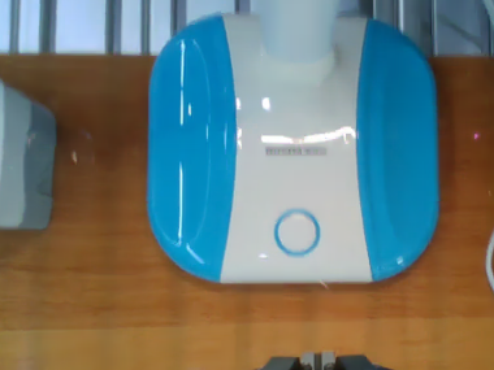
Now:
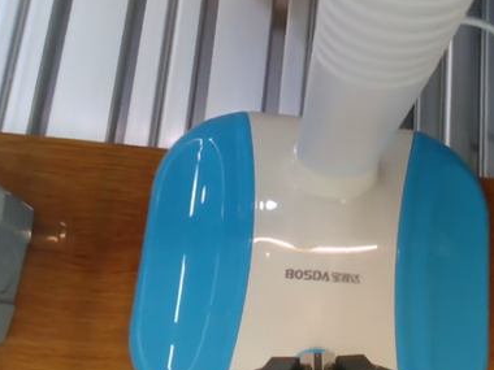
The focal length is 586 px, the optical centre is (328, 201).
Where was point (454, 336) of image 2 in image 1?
[408, 192]
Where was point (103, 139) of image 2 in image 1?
[103, 51]
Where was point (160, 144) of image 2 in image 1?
[151, 53]
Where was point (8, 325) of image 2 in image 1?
[49, 213]
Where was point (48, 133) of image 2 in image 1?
[57, 49]
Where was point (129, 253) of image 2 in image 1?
[138, 148]
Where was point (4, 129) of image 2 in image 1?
[20, 49]
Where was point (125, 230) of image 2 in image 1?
[132, 128]
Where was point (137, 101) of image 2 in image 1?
[126, 16]
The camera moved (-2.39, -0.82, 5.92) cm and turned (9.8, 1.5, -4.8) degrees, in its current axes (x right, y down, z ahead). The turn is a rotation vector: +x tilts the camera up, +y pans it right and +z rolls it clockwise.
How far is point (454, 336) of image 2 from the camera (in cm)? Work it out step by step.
Same point in image 1: (408, 192)
Lens distortion: small
Without the rotation = (408, 192) rotated by (-9.8, -1.5, 4.8) degrees = (390, 299)
Parallax in x = 390 - 454 = -64 px
Pixels from centre = 390 - 328 = 62 px
Depth = (focal length * move right - pixels from centre * move ahead) / parallax = (586 * (-2.39) - 62 * 5.92) / (-64) = (-1400.54 - 367.04) / (-64) = -1767.58 / (-64) = 27.6 cm
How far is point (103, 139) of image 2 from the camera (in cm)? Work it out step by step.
Same point in image 1: (103, 51)
Lens distortion: small
Without the rotation = (103, 51) rotated by (-9.8, -1.5, 4.8) degrees = (101, 135)
Parallax in y = 135 - 139 = -4 px, too small to triangulate
Depth by eye: about 31.2 cm
